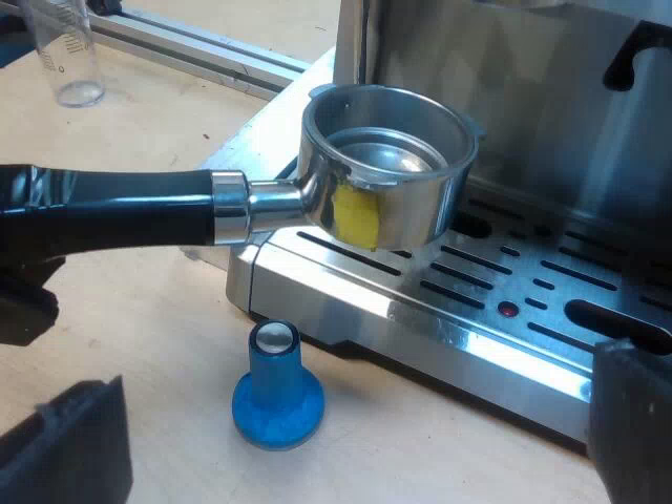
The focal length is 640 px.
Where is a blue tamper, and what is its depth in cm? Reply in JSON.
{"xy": [274, 404], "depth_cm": 33.3}
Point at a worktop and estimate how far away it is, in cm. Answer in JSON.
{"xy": [158, 348], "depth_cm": 38.7}
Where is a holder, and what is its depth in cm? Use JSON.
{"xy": [389, 180], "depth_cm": 19.5}
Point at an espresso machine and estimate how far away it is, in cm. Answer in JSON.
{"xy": [525, 125], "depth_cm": 37.7}
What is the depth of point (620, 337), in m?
0.346
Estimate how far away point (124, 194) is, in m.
0.202
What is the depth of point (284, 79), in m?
0.545
